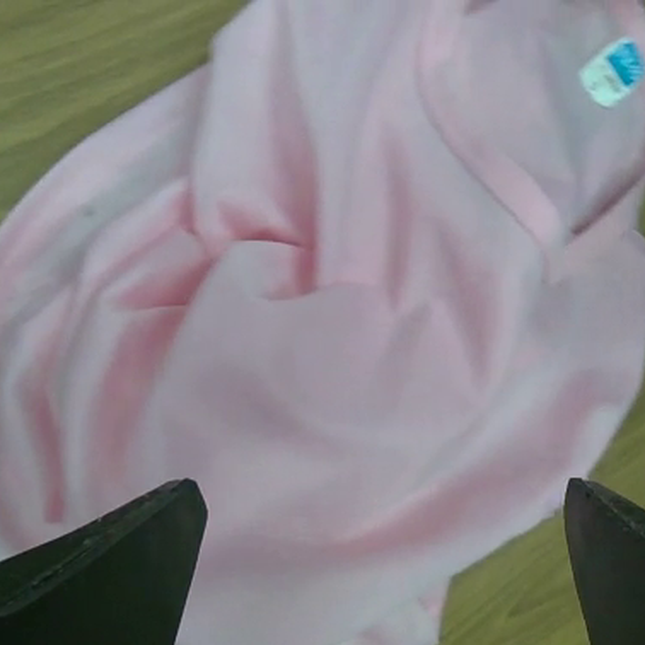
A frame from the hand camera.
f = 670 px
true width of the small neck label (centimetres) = 3.0
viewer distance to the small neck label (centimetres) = 32.9
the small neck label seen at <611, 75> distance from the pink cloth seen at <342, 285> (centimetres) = 19.5
